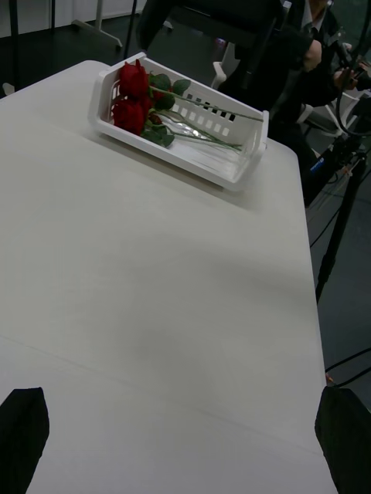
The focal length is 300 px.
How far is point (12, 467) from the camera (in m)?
0.082
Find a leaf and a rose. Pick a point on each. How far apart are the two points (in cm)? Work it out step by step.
Leaf: pixel (179, 88), depth ≈ 79.1 cm
Rose: pixel (131, 81), depth ≈ 65.4 cm
Difference across the image ≈ 11.7 cm
Depth difference = 79.1 - 65.4 = 13.7 cm
Straight-line distance = √(difference across the image² + depth difference²) = √(11.7² + 13.7²) = 18.0 cm
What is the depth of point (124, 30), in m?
3.639
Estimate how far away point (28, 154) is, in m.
0.543
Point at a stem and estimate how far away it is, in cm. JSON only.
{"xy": [197, 103], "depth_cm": 80.0}
